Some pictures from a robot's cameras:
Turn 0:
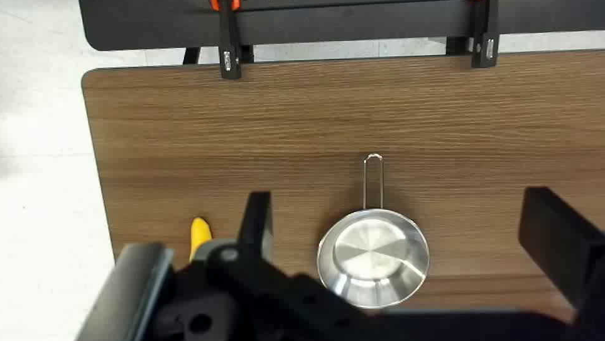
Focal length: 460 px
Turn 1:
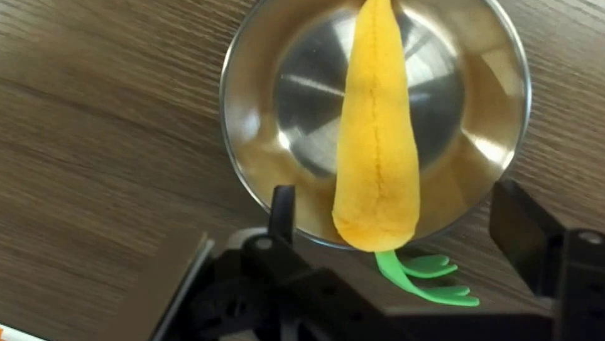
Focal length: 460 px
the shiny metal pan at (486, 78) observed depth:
20.8 cm
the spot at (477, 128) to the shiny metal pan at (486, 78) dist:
2.5 cm
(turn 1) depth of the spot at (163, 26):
22.8 cm
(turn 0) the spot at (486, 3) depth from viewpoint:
43.1 cm
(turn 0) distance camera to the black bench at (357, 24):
48.3 cm
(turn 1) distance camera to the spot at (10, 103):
25.1 cm
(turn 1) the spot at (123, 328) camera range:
9.2 cm
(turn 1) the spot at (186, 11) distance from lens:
22.5 cm
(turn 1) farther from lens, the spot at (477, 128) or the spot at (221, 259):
the spot at (477, 128)
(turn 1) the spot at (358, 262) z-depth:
26.3 cm
